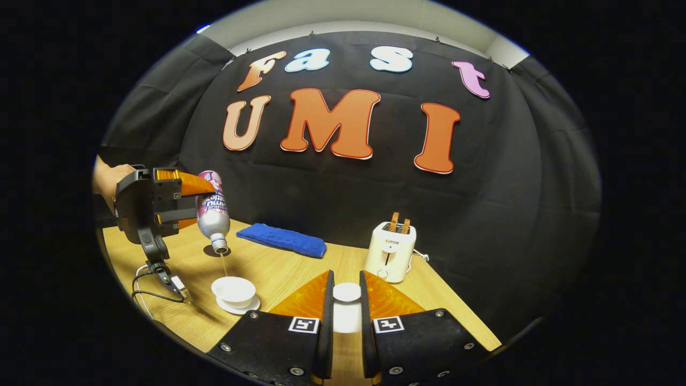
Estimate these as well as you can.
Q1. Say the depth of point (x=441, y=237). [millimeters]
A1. 557 mm

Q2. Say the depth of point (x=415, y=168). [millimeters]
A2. 545 mm

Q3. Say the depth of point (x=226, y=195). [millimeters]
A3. 751 mm

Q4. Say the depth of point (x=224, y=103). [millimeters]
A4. 668 mm

